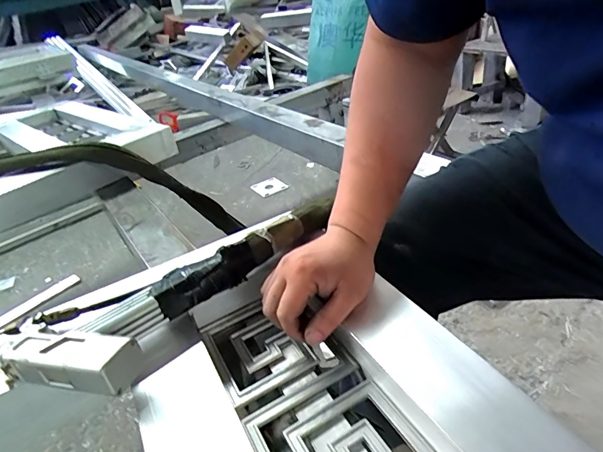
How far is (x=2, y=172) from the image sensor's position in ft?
2.77

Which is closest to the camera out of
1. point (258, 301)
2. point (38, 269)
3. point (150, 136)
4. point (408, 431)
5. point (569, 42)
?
point (569, 42)

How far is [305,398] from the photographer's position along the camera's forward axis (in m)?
0.36

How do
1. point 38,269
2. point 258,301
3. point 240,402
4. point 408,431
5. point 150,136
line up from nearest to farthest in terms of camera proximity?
point 408,431
point 240,402
point 258,301
point 150,136
point 38,269

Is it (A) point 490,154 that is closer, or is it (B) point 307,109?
(A) point 490,154

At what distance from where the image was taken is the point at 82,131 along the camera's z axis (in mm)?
1232

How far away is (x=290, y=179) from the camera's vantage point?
1876 mm

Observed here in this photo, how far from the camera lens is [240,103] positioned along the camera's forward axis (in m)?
1.41

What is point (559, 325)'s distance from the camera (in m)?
0.95

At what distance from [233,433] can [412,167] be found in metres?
0.31

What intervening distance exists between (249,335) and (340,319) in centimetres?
11.4

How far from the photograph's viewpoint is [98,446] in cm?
86.3

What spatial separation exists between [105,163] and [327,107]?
1.13 m

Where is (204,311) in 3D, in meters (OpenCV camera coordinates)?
(-0.105, 0.093, 0.444)

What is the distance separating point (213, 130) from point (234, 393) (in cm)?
130.7

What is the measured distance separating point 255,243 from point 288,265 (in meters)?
0.08

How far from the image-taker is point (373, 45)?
41.9 cm

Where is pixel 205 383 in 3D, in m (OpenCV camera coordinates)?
(-0.086, 0.142, 0.369)

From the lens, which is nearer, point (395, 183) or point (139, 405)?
point (139, 405)

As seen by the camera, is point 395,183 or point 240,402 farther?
point 395,183

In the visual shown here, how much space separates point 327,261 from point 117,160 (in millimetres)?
737

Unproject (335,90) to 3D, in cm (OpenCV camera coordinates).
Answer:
(15.0, -60.2, 182.7)

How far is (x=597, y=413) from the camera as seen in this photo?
757mm
